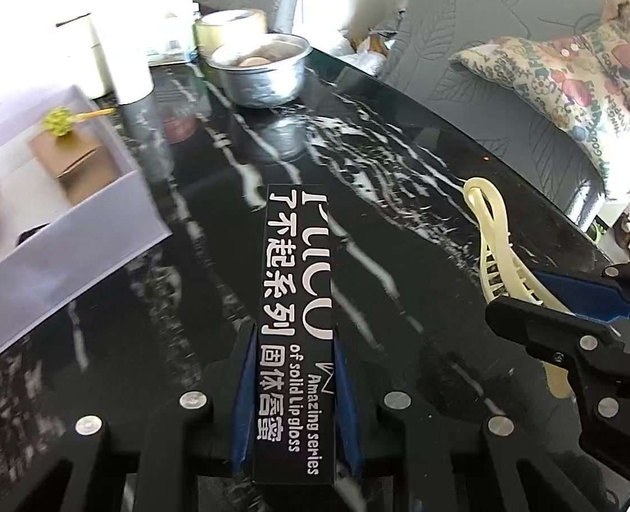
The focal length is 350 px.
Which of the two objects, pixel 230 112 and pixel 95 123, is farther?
pixel 230 112

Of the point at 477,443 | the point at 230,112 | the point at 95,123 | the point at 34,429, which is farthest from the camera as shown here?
the point at 230,112

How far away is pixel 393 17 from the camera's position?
1.596 m

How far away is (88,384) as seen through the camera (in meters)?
0.153

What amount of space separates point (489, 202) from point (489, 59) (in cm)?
28.4

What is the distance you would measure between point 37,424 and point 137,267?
0.122 meters

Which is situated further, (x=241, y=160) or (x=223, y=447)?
(x=241, y=160)

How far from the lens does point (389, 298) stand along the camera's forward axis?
0.636ft

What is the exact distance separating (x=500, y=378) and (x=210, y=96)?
0.363 meters

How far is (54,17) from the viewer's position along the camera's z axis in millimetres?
241

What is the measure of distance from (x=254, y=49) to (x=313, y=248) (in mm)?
288

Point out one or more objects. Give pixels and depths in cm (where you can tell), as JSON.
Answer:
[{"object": "black lip-gloss box", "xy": [298, 315], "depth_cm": 11.6}, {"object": "open white box", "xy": [26, 222]}, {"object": "worktop", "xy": [405, 179], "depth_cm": 25.5}]

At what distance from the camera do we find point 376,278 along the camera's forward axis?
0.202 meters

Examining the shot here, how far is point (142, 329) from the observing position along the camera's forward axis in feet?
0.581

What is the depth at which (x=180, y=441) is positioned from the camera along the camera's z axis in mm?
63

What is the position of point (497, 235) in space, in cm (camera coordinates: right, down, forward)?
(8.2, -0.8, 14.0)

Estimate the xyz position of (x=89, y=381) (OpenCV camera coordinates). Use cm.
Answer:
(-12.4, 7.1, 15.5)

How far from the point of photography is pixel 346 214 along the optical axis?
232mm
